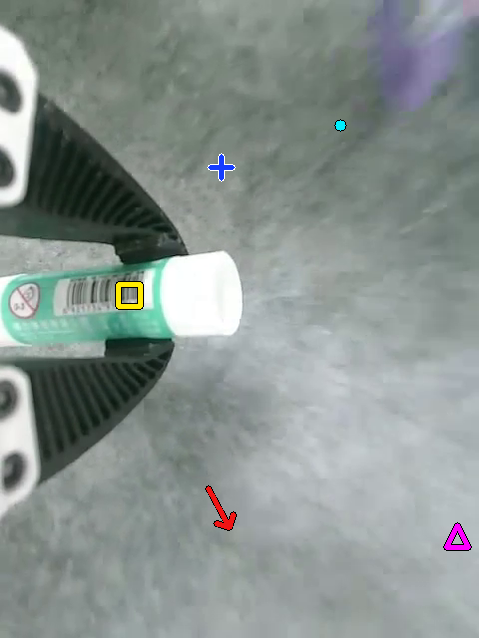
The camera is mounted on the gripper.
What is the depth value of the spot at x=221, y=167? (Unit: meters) 0.192 m
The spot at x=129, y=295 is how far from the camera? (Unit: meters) 0.117 m
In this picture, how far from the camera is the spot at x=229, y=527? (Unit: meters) 0.199 m
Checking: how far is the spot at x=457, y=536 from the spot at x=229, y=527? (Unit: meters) 0.099 m
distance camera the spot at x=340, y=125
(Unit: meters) 0.189 m
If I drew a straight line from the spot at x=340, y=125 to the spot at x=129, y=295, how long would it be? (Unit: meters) 0.127 m
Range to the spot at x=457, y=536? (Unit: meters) 0.195 m
